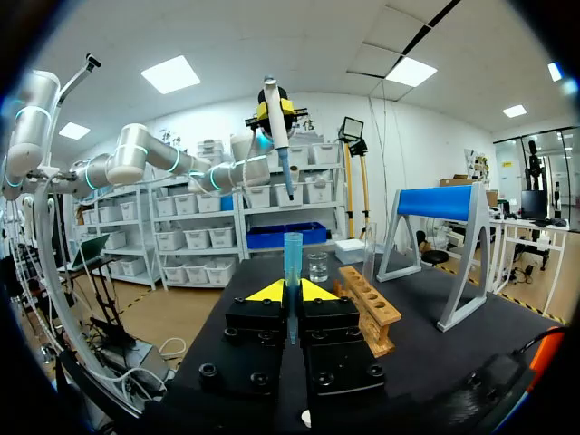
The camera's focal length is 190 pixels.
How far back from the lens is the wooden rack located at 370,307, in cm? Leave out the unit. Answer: 26.0
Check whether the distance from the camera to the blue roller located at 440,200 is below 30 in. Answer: Yes
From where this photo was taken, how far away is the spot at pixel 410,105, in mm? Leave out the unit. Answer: 2614
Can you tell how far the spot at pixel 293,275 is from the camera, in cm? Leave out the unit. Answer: 11.4
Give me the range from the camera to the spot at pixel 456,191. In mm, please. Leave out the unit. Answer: 275
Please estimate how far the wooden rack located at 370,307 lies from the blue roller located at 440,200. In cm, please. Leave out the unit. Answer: 26.8
